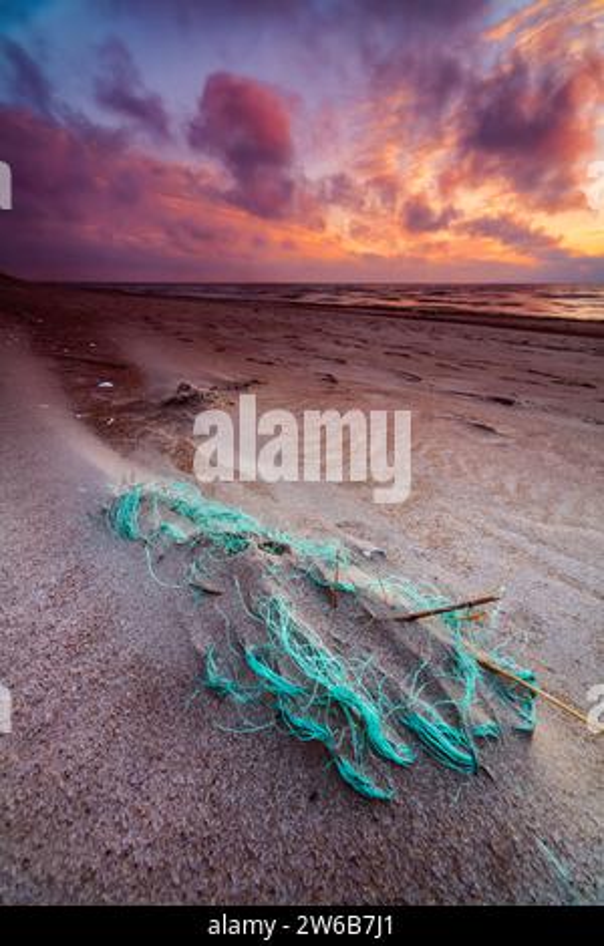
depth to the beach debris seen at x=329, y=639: 70.1 centimeters
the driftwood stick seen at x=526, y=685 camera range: 65.0 centimeters
